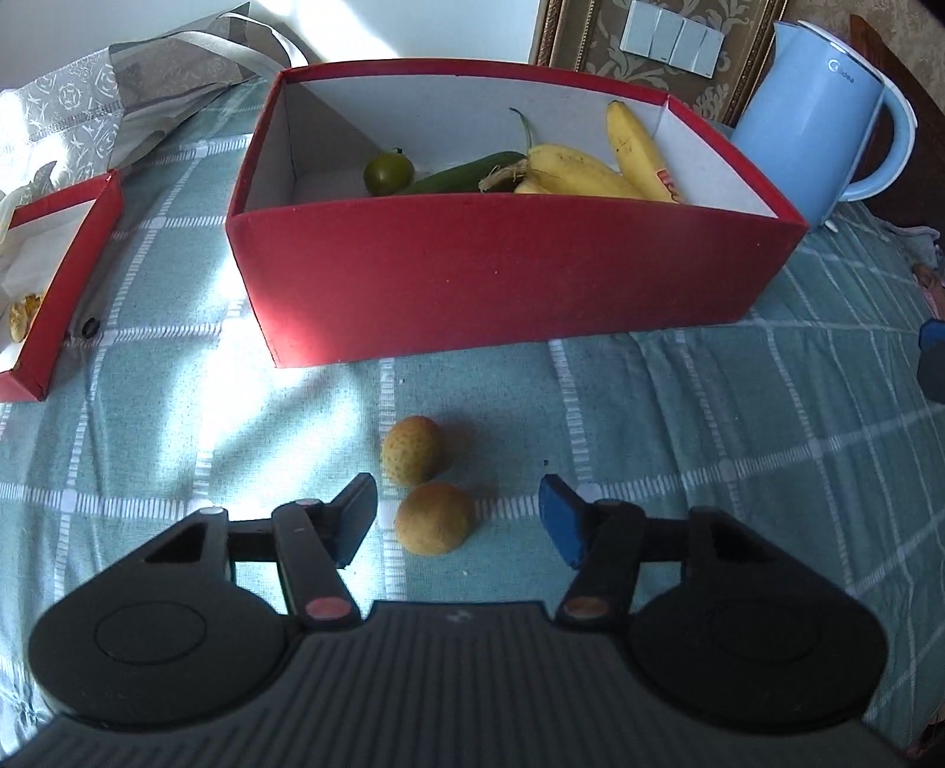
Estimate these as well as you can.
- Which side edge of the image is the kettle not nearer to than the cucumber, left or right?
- left
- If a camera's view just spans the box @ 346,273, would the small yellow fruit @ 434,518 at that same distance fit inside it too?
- yes
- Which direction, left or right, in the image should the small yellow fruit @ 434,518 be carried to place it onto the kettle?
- right
